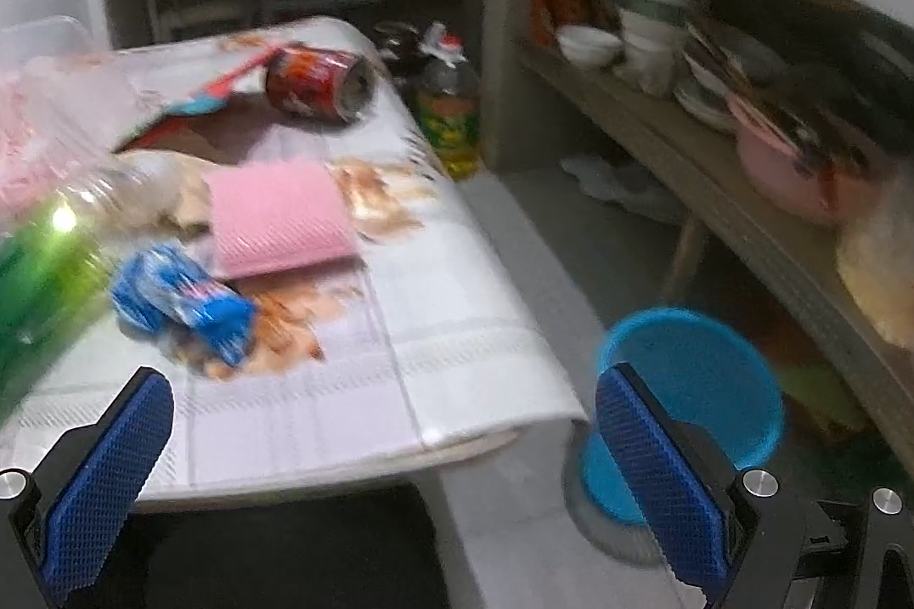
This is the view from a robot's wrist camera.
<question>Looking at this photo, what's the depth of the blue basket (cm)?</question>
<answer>59.1 cm</answer>
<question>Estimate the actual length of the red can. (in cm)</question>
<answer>9.5 cm</answer>
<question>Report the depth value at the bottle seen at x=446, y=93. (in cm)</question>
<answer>115.4 cm</answer>
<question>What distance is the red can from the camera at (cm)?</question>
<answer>41.3 cm</answer>
